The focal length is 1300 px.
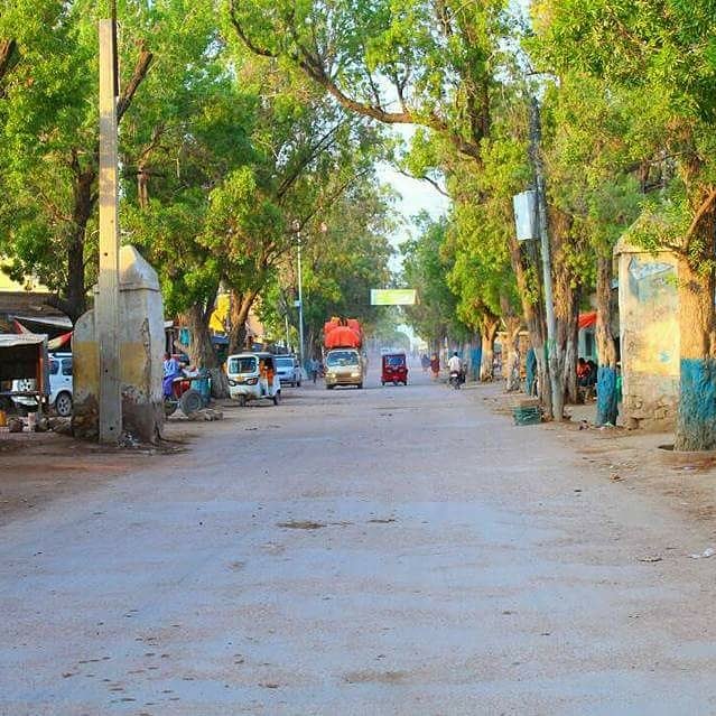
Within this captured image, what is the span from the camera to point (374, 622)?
8.35 m

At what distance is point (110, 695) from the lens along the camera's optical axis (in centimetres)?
664

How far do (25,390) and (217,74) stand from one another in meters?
13.3

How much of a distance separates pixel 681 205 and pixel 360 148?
3386 cm

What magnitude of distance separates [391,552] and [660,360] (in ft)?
53.8

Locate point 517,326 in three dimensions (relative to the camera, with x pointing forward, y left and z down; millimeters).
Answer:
(61812, -7564, -1492)

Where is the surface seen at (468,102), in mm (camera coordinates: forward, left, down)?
(32750, -2794, -6435)

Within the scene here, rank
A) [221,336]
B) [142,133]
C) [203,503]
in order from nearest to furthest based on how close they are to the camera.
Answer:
[203,503], [142,133], [221,336]

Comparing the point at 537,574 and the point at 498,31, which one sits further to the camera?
the point at 498,31

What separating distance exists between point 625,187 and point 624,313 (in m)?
2.58

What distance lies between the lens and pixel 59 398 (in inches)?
1535

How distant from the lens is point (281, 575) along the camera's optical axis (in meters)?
10.3

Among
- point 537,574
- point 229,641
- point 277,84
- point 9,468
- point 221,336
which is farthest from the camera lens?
point 221,336

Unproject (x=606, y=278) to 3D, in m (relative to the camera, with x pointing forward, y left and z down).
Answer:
(33.03, -6.32, -2.02)

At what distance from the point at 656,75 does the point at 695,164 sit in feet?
15.0

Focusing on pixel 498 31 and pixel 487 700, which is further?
pixel 498 31

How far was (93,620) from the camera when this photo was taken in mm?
8602

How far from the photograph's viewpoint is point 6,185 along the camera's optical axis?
2878 centimetres

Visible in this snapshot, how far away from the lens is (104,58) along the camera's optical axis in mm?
25078

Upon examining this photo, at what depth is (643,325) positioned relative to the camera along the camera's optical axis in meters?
26.8

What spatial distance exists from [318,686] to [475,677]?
2.75 feet

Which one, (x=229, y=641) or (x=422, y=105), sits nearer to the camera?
(x=229, y=641)

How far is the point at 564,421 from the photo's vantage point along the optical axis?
3238 centimetres
